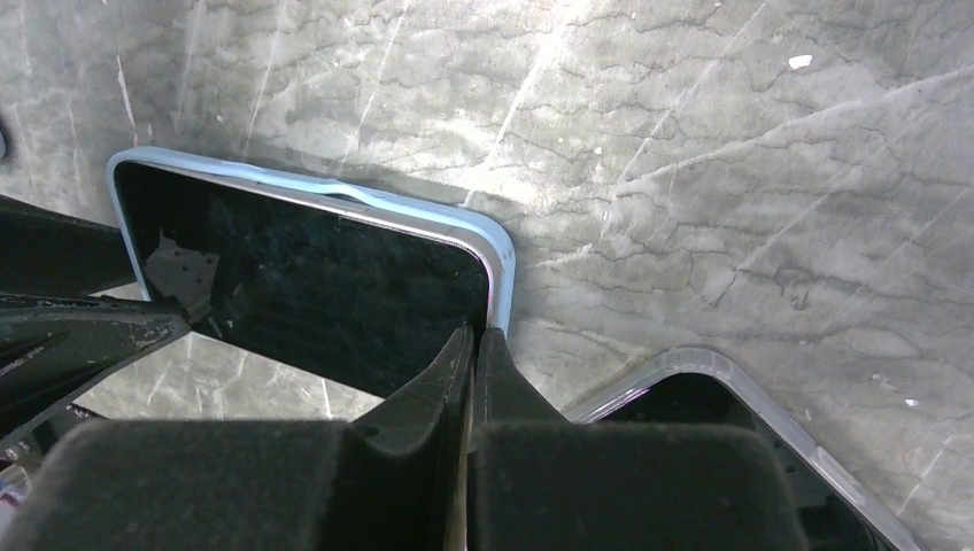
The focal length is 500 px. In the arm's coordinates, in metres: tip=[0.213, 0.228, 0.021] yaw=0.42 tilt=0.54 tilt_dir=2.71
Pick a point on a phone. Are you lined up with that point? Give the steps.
Phone: at (333, 280)
Spot straight below the gripper: (500, 304)
Error right in the image ≈ -0.050 m
Error up in the image ≈ 0.009 m
Image right, in the arm's axes = (cos(yaw), sin(yaw)) = (cos(0.42), sin(0.42)) = (0.913, 0.408)
Image up, in the arm's axes = (-sin(yaw), cos(yaw)) = (-0.408, 0.913)
Move = error right × image right + error up × image up = -0.050 × (0.913, 0.408) + 0.009 × (-0.408, 0.913) = (-0.049, -0.012) m
Target = tip + move = (0.213, 0.228) + (-0.049, -0.012) = (0.164, 0.216) m
Length of the move = √((-0.049)² + (-0.012)²) = 0.050 m
Lined up (within 0.02 m)? 0.050 ≥ 0.02, so no
